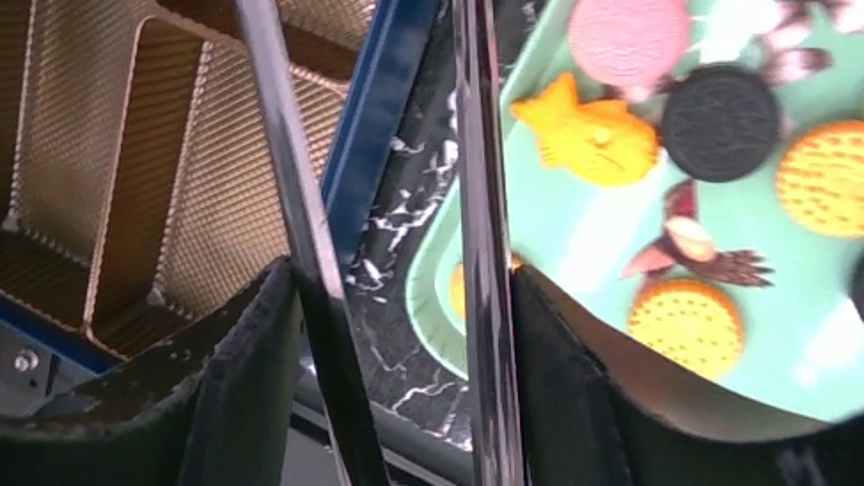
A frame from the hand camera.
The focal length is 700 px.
<question>Measuring the pink cookie at 628,27's sideways offset from the gripper along the camera's left-to-right axis, is it positive or negative?</question>
<answer>positive</answer>
<question>Which half of the photo, right or left, would you crop off to get rid of the black cookie at 722,112?</question>
<answer>right</answer>
